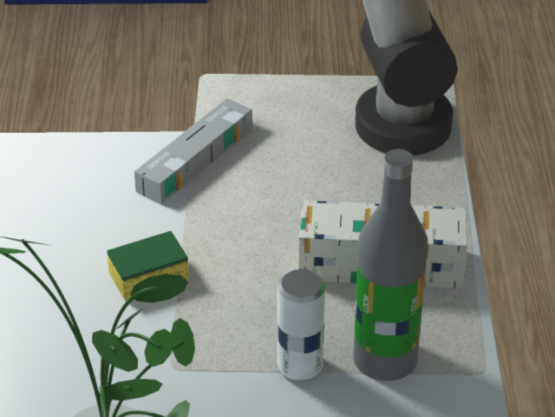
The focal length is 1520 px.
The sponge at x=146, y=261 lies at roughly 6.1 ft from the camera.
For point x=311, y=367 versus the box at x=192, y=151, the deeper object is the box at x=192, y=151.
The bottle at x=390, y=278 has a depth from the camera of 5.4 ft.
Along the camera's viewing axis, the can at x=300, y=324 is 5.6 ft out.
